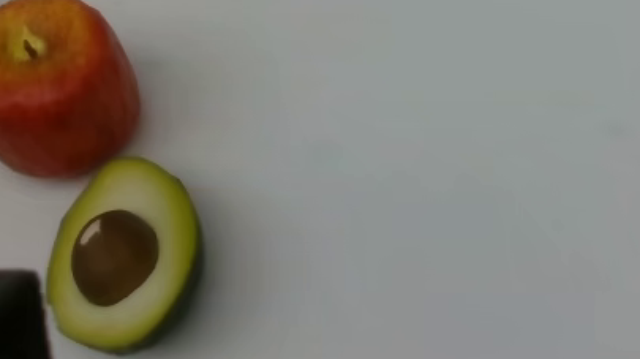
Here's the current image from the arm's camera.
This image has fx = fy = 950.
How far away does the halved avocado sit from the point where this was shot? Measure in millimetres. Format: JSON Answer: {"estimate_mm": 367}
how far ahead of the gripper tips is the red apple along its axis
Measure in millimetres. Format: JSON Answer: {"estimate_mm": 264}
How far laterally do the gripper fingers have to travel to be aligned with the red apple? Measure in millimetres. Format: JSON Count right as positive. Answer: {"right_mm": -145}
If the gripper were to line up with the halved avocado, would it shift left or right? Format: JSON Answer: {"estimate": "left"}
